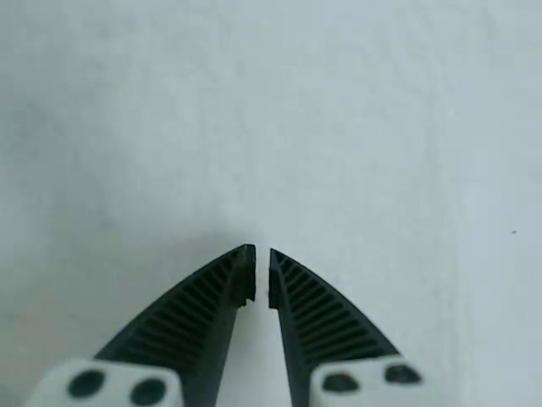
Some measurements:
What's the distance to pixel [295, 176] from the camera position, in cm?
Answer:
I'd estimate 13.8 centimetres.
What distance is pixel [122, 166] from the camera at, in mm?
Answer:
Approximately 137 millimetres.
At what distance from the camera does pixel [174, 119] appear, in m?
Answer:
Estimated at 0.139 metres.
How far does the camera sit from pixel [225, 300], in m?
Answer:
It's about 0.104 metres away.
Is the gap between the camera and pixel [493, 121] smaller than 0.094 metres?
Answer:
No.
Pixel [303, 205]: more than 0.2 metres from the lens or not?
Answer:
No.
